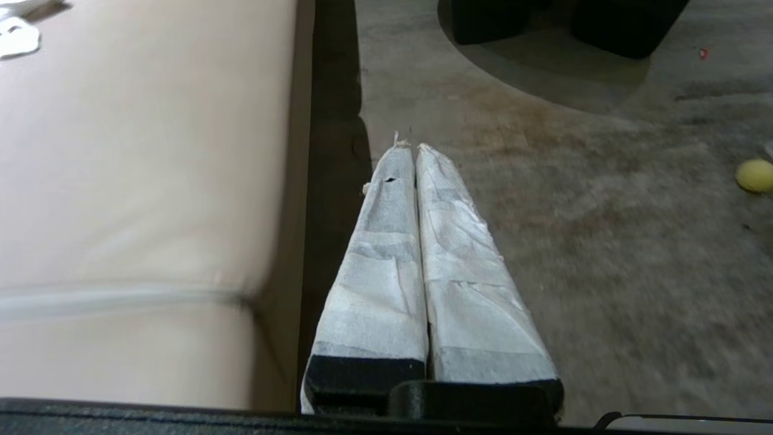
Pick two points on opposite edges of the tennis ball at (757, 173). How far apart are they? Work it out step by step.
Actual size ≈ 7.2 cm
Edge pixels: (757, 158), (757, 193)
Apparent size = 193 − 158 = 35 px
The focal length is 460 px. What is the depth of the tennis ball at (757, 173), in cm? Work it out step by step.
Depth = focal length × actual size / apparent size = 460 × 7.2 / 35 = 94.6 cm
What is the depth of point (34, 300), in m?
0.363
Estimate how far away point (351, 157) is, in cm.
107.1
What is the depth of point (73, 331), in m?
0.346
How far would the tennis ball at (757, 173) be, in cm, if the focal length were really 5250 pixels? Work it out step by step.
Depth = focal length × actual size / apparent size = 5250 × 7.2 / 35 = 1080.0 cm
